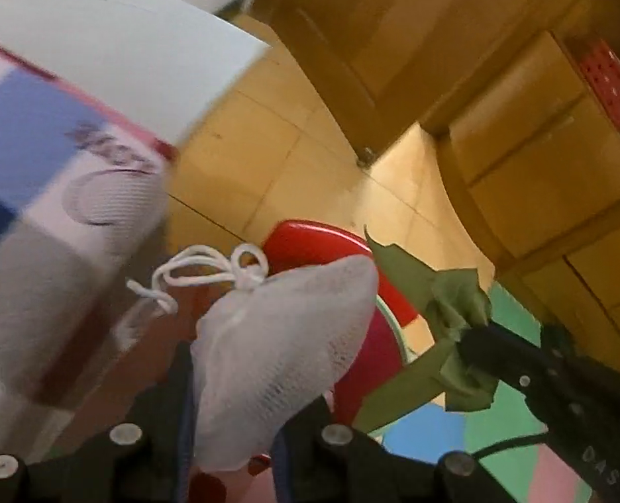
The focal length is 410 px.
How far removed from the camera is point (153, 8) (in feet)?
0.855

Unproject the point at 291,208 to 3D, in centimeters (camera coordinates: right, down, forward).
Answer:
(-5.3, -12.9, 121.1)

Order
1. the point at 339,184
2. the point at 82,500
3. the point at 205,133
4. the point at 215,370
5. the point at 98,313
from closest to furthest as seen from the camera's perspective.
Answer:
the point at 82,500
the point at 215,370
the point at 98,313
the point at 205,133
the point at 339,184

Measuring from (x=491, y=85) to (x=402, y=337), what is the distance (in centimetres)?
124.8

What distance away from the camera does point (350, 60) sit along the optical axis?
4.287ft

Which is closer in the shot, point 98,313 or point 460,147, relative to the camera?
point 98,313

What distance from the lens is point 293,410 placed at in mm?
88

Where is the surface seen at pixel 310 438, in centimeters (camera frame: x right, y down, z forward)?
(0.1, 4.0, 8.1)

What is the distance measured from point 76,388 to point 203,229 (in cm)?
82.4

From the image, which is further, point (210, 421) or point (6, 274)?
point (6, 274)

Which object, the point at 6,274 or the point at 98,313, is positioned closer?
the point at 6,274

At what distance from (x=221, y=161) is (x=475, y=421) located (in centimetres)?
120.6

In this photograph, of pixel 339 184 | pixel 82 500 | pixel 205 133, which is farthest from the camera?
pixel 339 184

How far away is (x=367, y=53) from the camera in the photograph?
1239 millimetres

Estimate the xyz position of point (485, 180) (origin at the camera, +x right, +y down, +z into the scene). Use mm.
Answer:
(671, -259, 1412)

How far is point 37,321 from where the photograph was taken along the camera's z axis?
0.151m

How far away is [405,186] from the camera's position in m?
1.497

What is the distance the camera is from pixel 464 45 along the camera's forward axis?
38.11 inches

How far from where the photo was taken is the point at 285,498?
70mm

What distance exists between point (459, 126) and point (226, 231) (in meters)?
1.066

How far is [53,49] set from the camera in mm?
205

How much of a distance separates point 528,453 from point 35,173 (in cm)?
178.4

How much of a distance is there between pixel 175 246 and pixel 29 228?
2.821 ft
